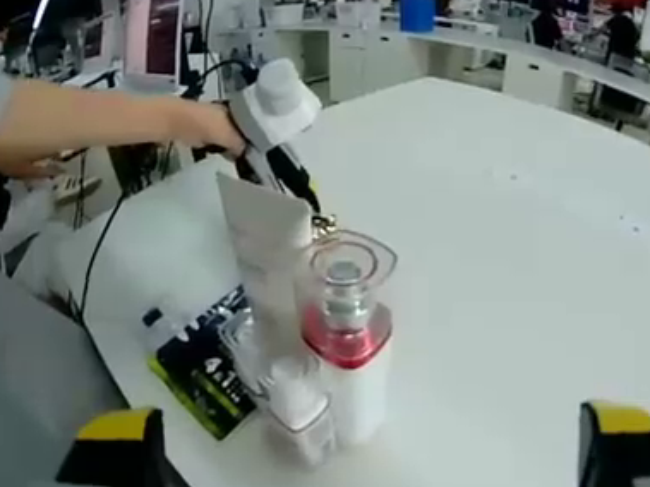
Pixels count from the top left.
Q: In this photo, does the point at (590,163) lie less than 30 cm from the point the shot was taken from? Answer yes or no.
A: No
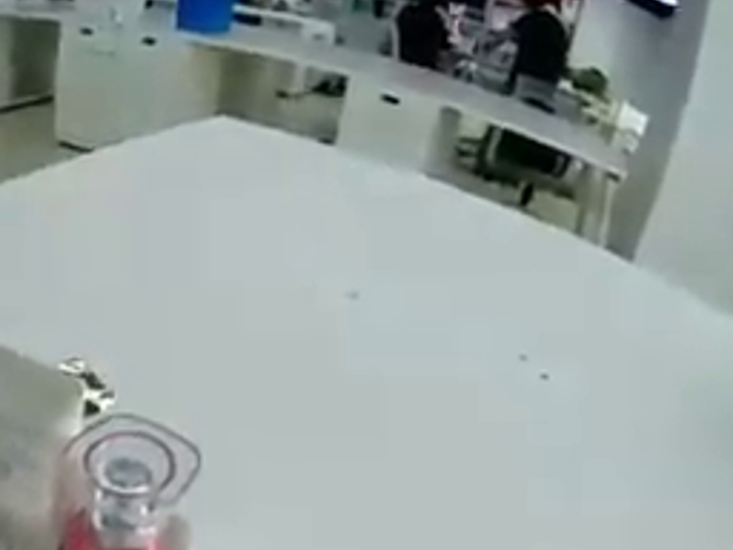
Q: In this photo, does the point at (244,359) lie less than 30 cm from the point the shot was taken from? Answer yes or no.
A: No
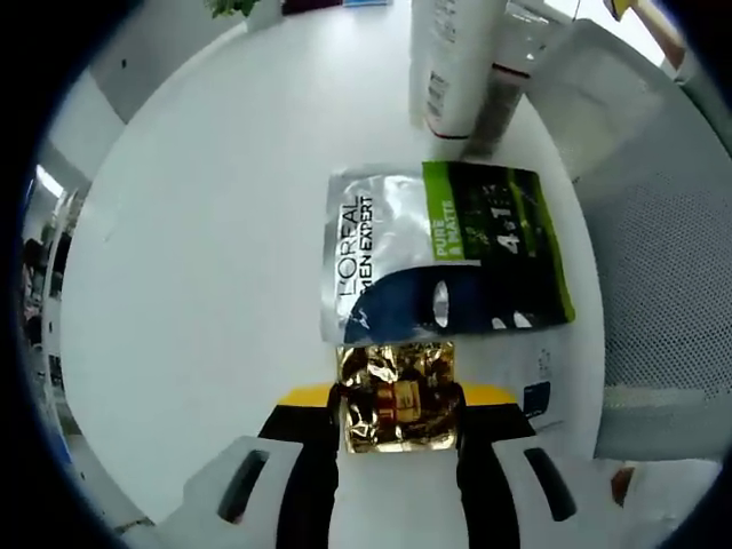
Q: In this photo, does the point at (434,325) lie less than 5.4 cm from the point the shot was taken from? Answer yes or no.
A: No
